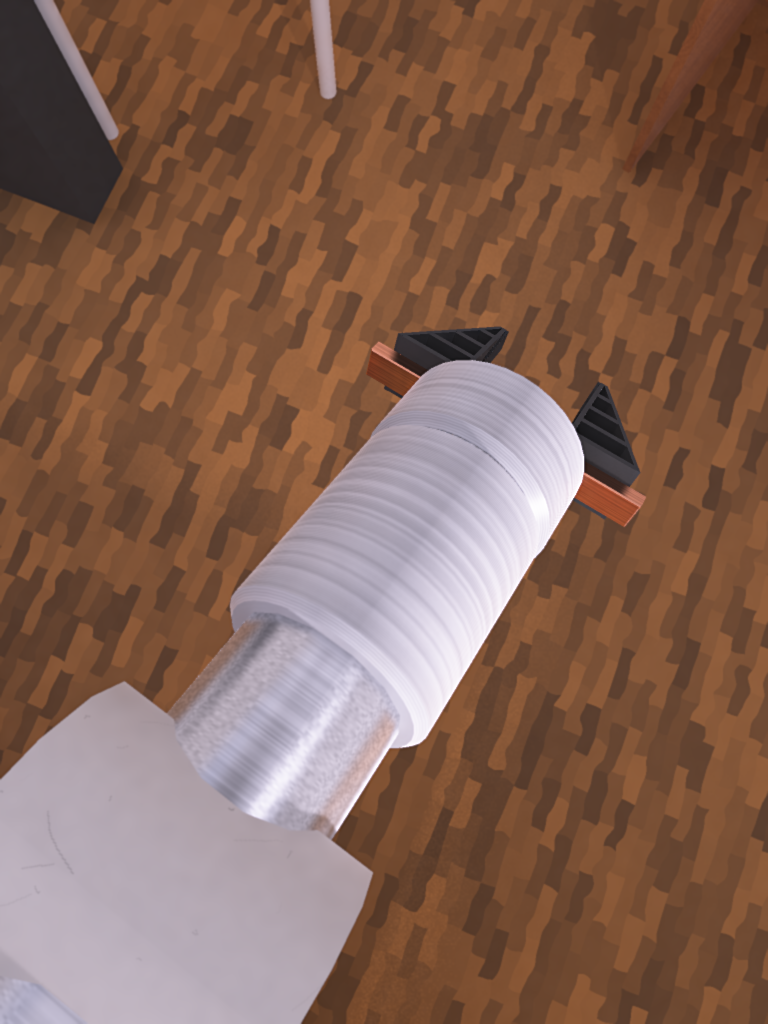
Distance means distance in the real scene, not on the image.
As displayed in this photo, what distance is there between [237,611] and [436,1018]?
1.07 m

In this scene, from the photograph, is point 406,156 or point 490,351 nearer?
point 490,351

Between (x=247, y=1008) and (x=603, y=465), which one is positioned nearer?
(x=247, y=1008)

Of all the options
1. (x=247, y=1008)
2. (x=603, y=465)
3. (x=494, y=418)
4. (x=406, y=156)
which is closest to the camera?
(x=247, y=1008)

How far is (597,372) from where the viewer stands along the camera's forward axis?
1.22m

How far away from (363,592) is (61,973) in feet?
0.34

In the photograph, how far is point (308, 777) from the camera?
7.26 inches

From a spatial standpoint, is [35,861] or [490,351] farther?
[490,351]

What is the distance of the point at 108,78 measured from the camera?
1.32 meters

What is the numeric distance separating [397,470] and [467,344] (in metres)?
0.09

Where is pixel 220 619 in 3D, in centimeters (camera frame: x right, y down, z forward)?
(-24.6, 16.2, 114.8)

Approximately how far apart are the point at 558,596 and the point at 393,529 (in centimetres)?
98.5

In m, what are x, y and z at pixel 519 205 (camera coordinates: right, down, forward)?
(0.227, -0.514, 1.277)

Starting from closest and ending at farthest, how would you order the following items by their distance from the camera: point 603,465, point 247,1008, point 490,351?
point 247,1008 < point 603,465 < point 490,351

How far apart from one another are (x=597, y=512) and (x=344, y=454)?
91.9 centimetres

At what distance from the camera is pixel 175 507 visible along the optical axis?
3.871 ft

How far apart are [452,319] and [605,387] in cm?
97.2

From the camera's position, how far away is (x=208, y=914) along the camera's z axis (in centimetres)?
15.5

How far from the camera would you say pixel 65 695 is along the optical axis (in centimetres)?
112.7

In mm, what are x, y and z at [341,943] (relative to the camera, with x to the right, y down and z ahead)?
(-9, 91, 161)

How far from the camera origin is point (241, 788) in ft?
0.58

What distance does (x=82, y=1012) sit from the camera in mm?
149

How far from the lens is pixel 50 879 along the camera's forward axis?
0.15 metres
